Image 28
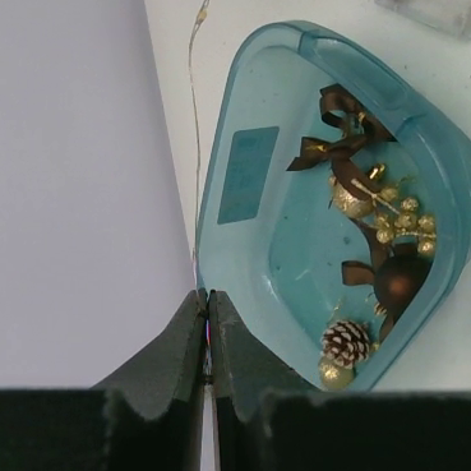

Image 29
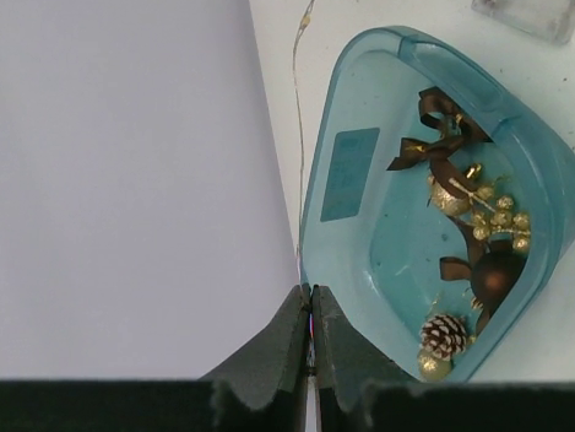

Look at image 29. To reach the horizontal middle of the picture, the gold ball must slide left.
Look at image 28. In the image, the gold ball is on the right.
